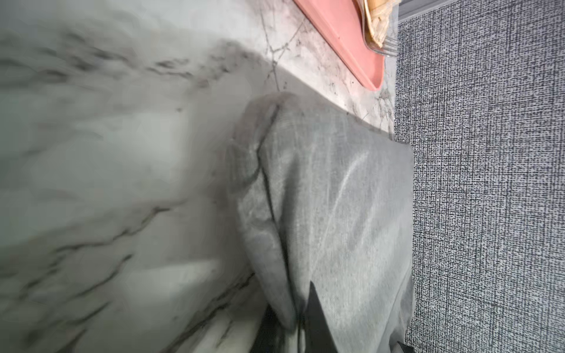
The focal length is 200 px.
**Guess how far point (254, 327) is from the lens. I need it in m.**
0.101 m

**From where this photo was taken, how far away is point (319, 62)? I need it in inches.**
5.5 in

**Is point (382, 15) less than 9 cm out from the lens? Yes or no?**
No

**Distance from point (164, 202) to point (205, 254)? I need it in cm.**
2.6 cm

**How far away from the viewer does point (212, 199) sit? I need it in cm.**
7.7 cm

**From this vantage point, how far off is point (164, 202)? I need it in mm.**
63 mm

